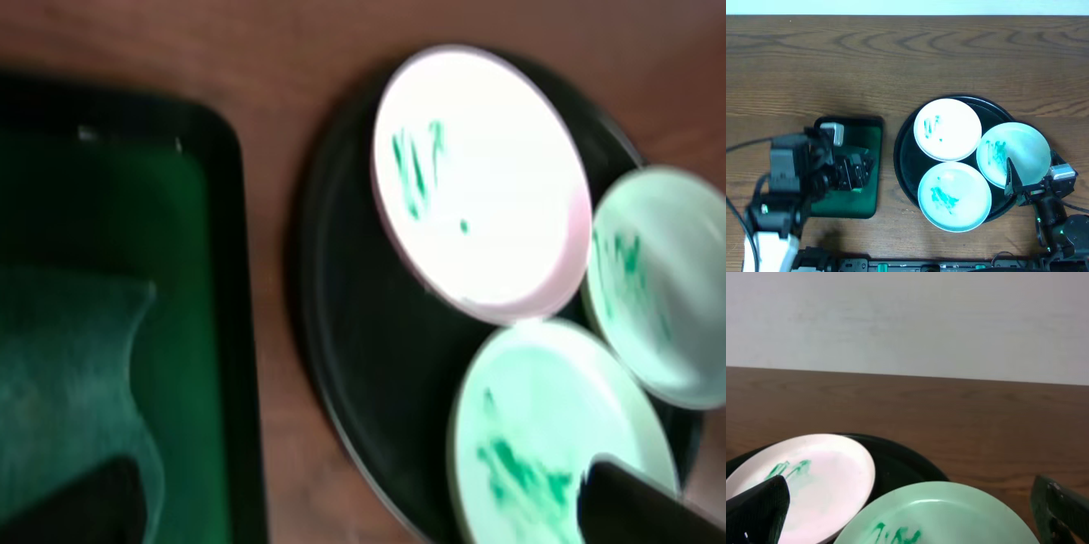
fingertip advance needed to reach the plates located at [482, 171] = 0.30m
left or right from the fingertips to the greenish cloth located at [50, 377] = Left
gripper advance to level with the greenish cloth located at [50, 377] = 0.11m
